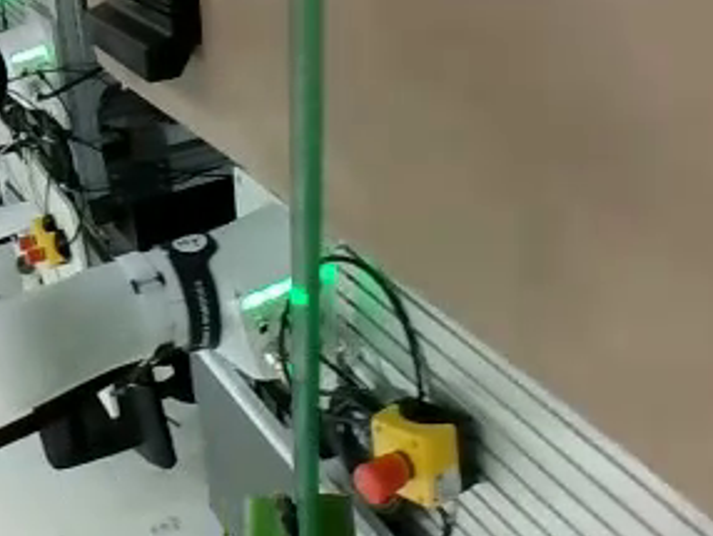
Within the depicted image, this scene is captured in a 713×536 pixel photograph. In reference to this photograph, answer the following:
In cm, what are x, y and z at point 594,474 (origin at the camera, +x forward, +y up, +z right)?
(63.9, -15.1, 17.9)

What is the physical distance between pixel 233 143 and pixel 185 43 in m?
0.09

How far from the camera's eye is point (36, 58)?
72.34 inches

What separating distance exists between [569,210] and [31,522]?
3547 millimetres

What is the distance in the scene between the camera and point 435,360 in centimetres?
81.2

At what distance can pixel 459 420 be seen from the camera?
31.41 inches

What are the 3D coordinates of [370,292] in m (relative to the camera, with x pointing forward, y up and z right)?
(0.882, -0.024, 0.014)

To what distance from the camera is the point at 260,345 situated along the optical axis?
3.179 ft

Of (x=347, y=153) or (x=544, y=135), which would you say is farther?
(x=347, y=153)

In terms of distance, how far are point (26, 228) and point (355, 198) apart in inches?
81.34

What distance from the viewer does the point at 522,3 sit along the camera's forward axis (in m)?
0.38

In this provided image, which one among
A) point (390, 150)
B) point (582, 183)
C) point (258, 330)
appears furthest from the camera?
point (258, 330)

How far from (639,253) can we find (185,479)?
3.56 metres

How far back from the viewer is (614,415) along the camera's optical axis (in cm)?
39.4

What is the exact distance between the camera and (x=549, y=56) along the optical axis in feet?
1.23

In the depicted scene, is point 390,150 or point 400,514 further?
point 400,514

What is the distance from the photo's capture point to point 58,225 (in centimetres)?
210.9

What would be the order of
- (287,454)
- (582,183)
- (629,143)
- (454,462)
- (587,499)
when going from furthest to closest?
(287,454) > (454,462) > (587,499) > (582,183) > (629,143)

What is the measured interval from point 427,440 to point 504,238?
0.37 metres

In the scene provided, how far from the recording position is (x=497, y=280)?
0.45 metres

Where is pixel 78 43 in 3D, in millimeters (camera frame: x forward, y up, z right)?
(1814, 486, -587)

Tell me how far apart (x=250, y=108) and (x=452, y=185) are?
24.3 centimetres

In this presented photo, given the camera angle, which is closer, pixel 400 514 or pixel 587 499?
pixel 587 499
